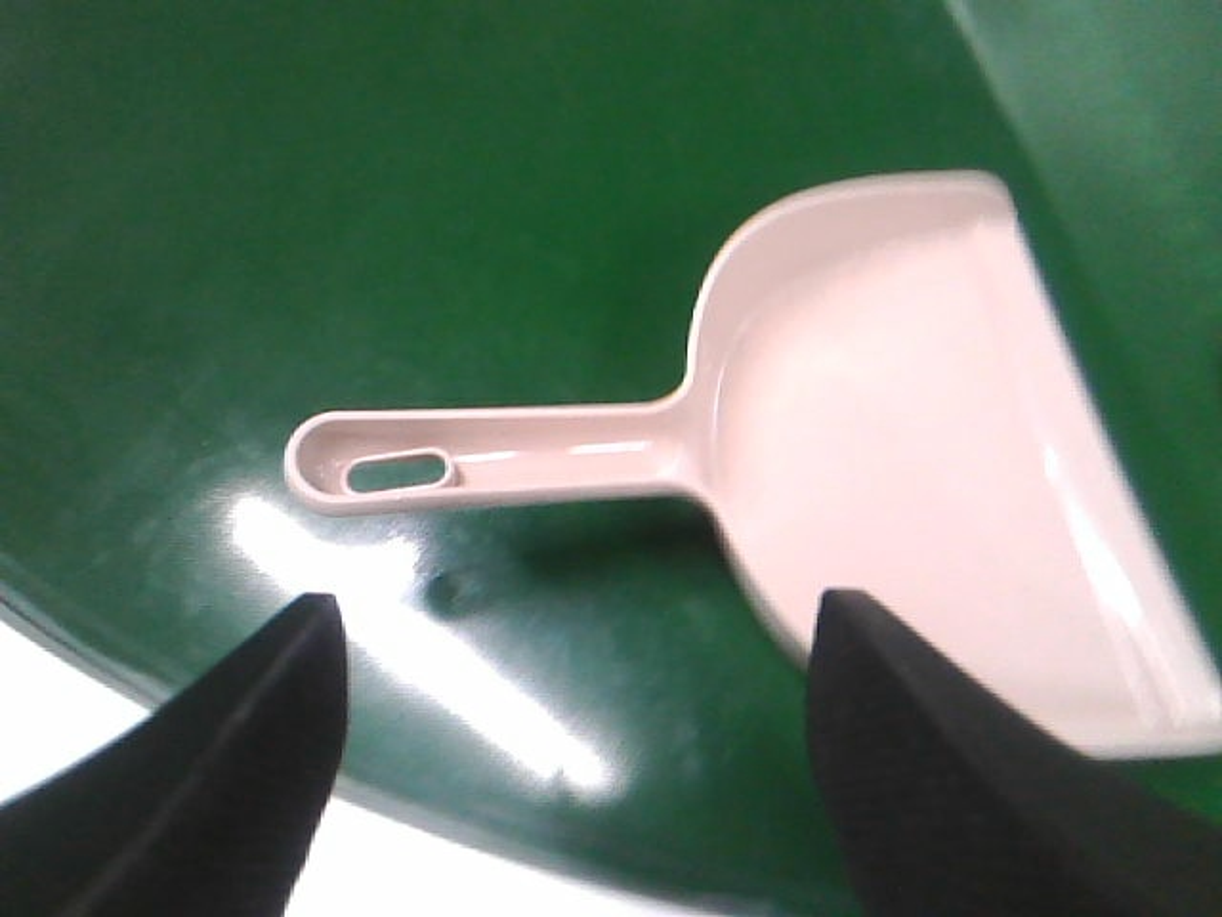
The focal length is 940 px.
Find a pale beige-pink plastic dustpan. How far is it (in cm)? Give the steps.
Position in the image: (881, 425)
Edge pixels: (753, 598), (885, 177)
Size in the image = √((885 − 753)² + (598 − 177)²) = 441 px
Physical size ≈ 17.9 cm
Depth = focal length × physical size ÷ size in the image = 940 × 17.9 ÷ 441 = 38.2 cm
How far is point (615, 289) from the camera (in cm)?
40.0
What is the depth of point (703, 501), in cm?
33.8
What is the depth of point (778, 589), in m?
0.345
